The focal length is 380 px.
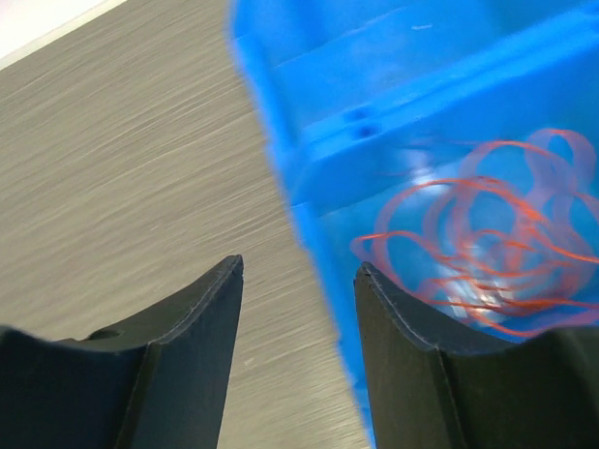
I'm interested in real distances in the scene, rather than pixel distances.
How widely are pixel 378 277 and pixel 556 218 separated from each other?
22.2cm

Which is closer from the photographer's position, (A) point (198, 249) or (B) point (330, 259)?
(B) point (330, 259)

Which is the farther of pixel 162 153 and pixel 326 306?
pixel 162 153

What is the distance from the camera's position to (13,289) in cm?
38.8

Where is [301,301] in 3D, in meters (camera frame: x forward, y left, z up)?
(0.314, -0.002, -0.064)

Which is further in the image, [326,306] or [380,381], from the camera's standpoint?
[326,306]

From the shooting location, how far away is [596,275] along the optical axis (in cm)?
26.1

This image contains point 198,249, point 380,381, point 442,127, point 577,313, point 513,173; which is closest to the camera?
point 380,381

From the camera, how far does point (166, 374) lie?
0.069 m

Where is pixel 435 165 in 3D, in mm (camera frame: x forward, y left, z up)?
(298, -108, 46)

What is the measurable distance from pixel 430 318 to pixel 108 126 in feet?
1.331

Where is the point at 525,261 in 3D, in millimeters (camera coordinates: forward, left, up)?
(270, -164, -27)

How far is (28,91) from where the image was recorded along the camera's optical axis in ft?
1.427

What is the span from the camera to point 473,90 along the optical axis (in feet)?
0.659

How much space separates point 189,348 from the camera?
0.267ft

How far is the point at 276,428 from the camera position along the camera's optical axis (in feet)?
0.987

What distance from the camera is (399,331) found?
0.081 m

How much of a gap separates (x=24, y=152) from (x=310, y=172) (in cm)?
36.6

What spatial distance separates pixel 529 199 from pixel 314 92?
0.654 ft

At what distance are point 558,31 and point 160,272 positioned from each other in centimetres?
34.0

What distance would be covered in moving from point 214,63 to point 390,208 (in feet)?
0.754

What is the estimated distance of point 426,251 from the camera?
29.3 cm

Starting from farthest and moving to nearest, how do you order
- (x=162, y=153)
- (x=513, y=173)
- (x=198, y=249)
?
(x=162, y=153) → (x=198, y=249) → (x=513, y=173)
